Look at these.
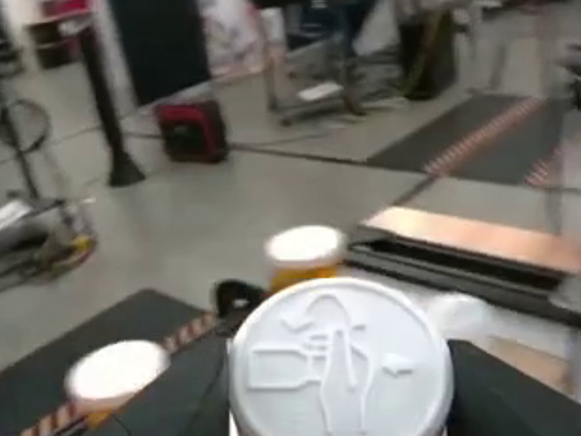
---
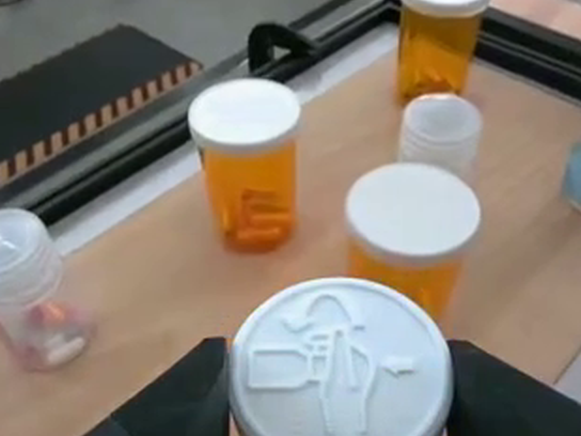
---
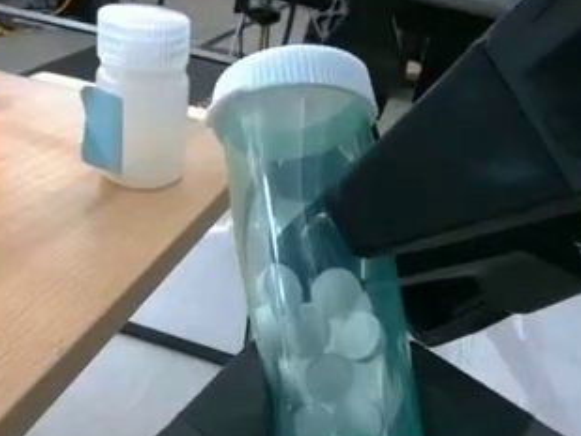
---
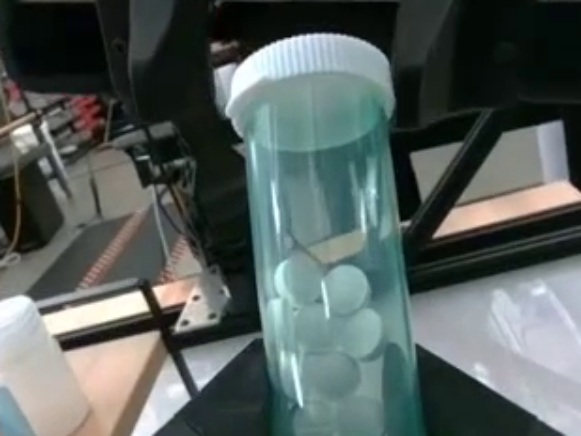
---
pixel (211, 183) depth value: 0.55 metres
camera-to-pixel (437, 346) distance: 0.48 metres
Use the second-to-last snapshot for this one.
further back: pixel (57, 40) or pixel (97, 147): pixel (57, 40)
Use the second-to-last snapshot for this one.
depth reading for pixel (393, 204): 0.09 metres
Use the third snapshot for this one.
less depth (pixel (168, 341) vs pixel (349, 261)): pixel (349, 261)
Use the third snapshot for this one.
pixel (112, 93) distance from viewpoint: 0.22 metres
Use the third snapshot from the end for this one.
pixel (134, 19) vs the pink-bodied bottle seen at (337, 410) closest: the pink-bodied bottle seen at (337, 410)
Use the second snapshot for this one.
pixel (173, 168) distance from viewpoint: 0.55 metres
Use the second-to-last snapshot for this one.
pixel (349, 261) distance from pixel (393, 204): 0.01 metres
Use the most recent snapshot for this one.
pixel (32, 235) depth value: 4.03 metres
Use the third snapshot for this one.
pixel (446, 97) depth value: 0.10 metres
